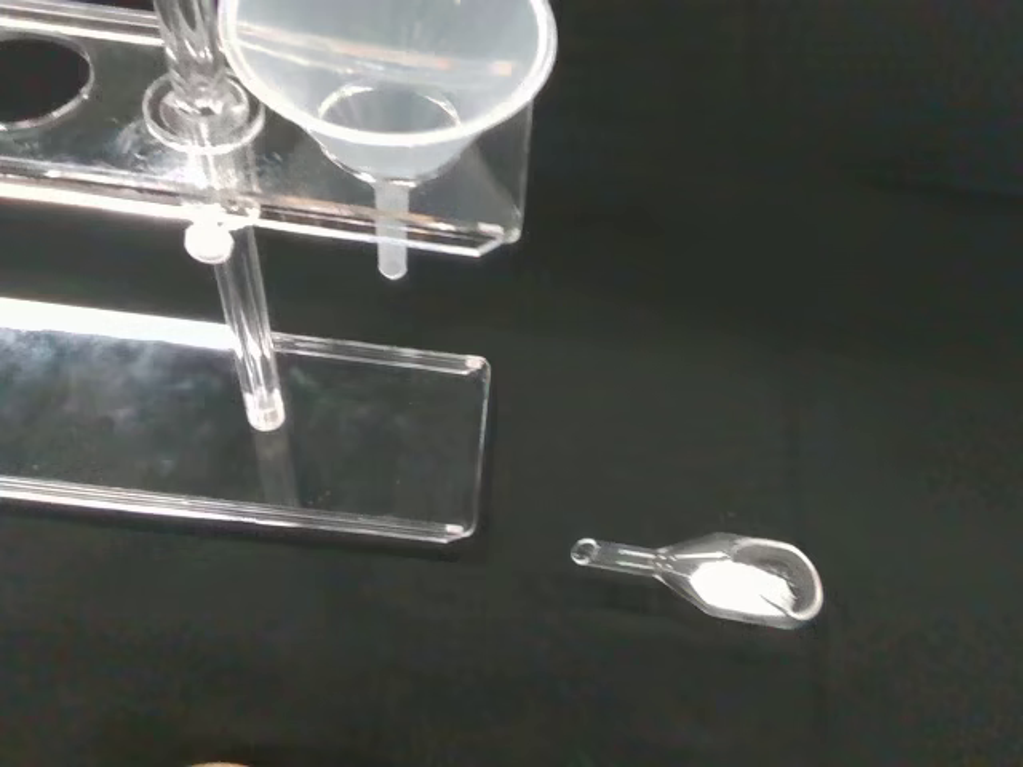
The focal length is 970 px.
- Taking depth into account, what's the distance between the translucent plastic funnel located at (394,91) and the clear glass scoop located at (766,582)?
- 260 millimetres.
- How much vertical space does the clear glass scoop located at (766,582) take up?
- 17 millimetres.
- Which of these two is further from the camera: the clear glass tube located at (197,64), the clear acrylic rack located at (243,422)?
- The clear acrylic rack.
